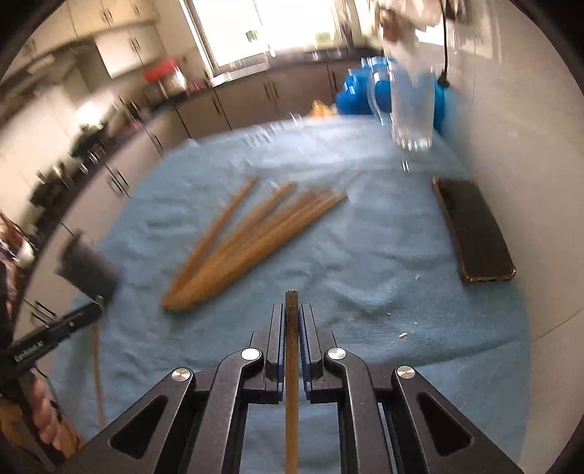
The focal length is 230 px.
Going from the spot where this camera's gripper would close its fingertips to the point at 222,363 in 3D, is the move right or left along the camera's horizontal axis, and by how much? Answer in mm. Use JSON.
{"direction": "left", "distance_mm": 25}

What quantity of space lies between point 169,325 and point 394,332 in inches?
9.14

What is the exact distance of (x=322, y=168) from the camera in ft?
1.067

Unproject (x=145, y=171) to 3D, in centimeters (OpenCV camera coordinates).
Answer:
(-86.3, -48.4, 109.2)

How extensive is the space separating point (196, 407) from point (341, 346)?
14.0cm

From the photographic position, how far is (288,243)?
25.3 cm

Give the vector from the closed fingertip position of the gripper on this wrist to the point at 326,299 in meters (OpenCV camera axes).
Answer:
(0.035, 0.008, 0.074)

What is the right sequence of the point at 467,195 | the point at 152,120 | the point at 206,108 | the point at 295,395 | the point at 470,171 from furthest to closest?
the point at 206,108
the point at 152,120
the point at 470,171
the point at 467,195
the point at 295,395

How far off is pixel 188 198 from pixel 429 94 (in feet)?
1.482

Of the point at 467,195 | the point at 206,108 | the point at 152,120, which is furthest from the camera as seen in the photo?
the point at 206,108

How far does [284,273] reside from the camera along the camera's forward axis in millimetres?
231

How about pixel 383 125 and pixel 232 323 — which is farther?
pixel 383 125

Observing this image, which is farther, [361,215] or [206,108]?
[206,108]

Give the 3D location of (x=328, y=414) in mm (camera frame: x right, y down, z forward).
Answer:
(32, 127, 140)

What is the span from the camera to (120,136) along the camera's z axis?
1.033m

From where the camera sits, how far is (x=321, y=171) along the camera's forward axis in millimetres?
322

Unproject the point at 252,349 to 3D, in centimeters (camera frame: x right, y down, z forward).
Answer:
(-1.4, 3.8, 8.1)

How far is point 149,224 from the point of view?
1.154ft

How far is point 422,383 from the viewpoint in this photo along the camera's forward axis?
0.058 meters

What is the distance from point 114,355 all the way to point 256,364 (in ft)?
0.887

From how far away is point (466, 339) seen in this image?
0.142 m

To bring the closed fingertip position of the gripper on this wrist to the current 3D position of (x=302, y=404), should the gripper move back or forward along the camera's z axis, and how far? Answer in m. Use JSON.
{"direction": "forward", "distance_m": 0.020}

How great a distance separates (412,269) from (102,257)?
0.408 meters

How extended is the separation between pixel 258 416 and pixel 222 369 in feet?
0.409

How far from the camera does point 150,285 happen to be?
0.861ft

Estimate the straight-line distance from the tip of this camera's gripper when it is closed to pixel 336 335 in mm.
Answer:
75

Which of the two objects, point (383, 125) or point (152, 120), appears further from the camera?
point (152, 120)
